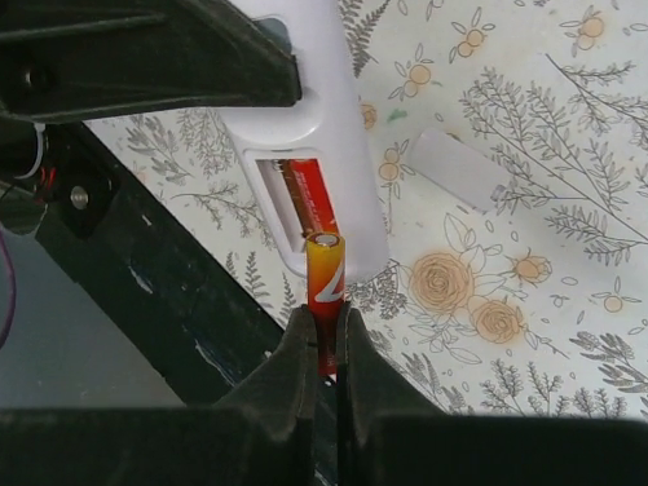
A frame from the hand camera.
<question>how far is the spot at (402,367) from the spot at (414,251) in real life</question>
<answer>Approx. 3 inches</answer>
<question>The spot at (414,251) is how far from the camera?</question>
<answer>Approx. 13 inches</answer>
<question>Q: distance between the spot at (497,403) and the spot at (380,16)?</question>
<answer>Approx. 10 inches</answer>
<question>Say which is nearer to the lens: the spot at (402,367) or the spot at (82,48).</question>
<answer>The spot at (82,48)</answer>
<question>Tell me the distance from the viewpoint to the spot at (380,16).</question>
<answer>Approx. 12 inches</answer>
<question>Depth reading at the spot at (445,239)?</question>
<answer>Approx. 12 inches</answer>
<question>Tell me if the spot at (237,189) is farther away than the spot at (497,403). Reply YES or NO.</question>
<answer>YES</answer>
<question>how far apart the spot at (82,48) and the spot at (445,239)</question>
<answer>Approx. 9 inches</answer>
